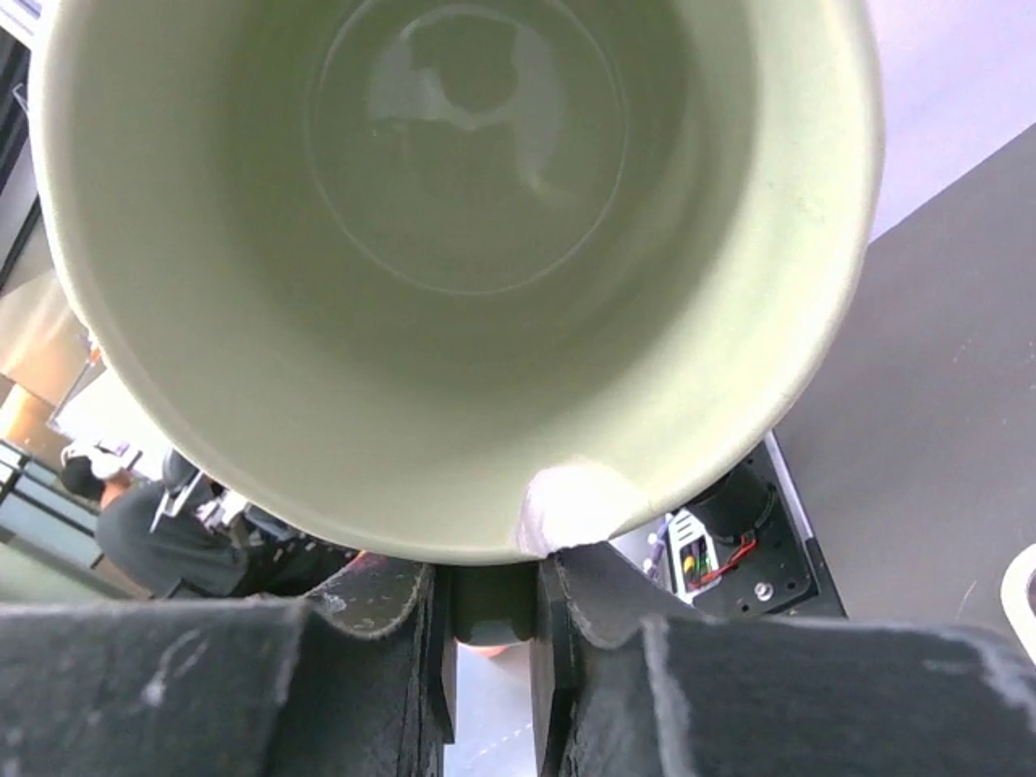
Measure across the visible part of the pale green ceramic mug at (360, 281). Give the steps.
Real size ≈ 9.9 cm
Endpoints: (65, 281), (853, 281)
Apparent size = 853 − 65 = 788 px
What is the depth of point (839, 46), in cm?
7.2
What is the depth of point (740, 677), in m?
0.032
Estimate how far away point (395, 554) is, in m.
0.090
